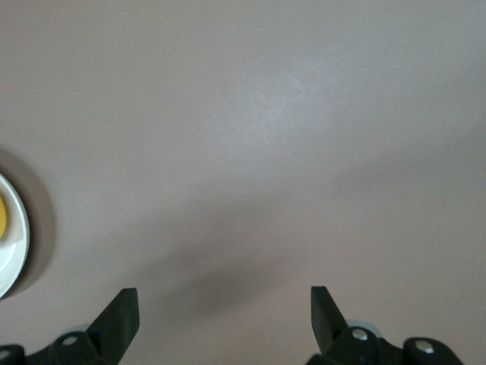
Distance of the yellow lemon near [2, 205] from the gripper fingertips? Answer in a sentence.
Distance from the claw tips to the yellow lemon near [2, 205] is estimated at 32.4cm.
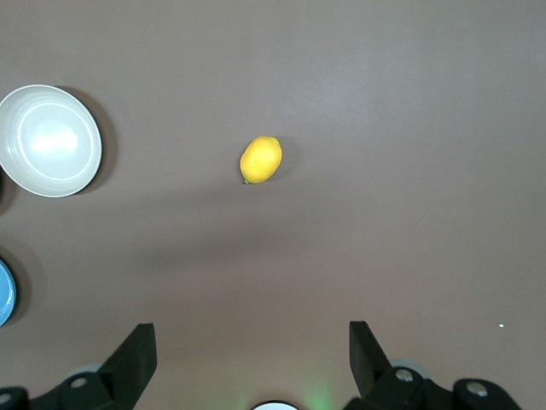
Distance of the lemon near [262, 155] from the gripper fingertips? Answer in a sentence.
Distance from the claw tips to the lemon near [262, 155] is estimated at 40.9cm.
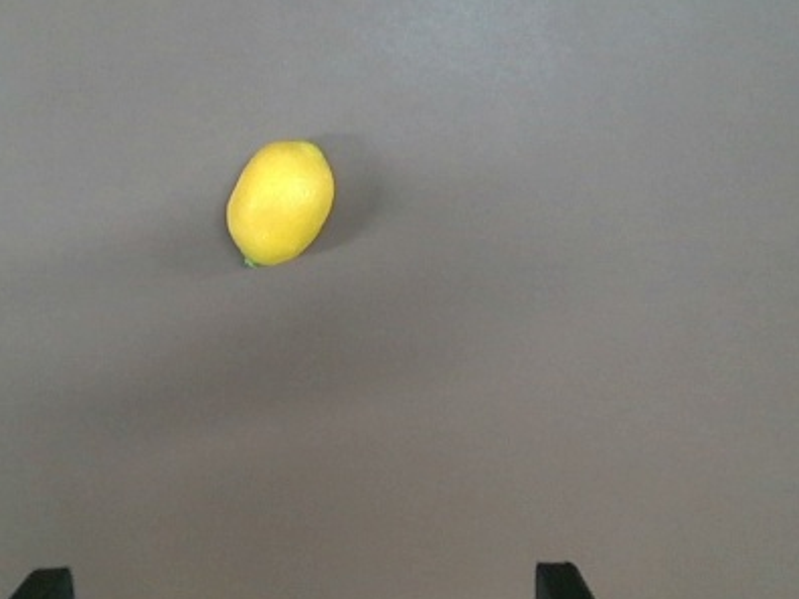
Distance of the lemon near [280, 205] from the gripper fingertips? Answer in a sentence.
Distance from the claw tips to the lemon near [280, 205] is estimated at 34.9cm.
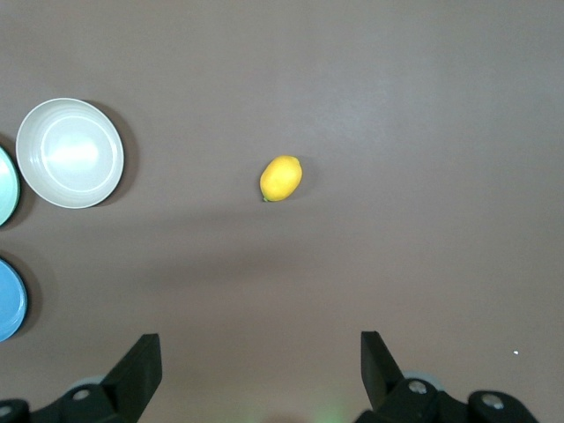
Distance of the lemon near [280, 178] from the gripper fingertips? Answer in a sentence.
Distance from the claw tips to the lemon near [280, 178] is estimated at 42.9cm.
